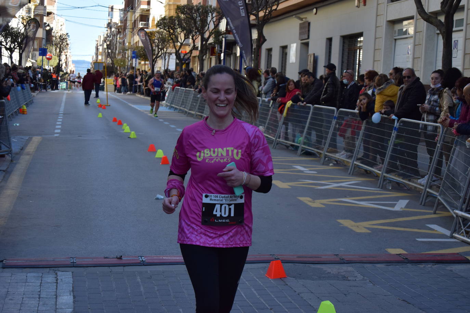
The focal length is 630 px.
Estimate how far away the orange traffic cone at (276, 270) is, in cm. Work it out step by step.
Opposite edges: (265, 275), (286, 275)
True size ~ 18.1 cm
Apparent size = 286 - 265 = 21 px
Distance = focal length * true size / apparent size = 630 * 18.1 / 21 = 543.0 cm
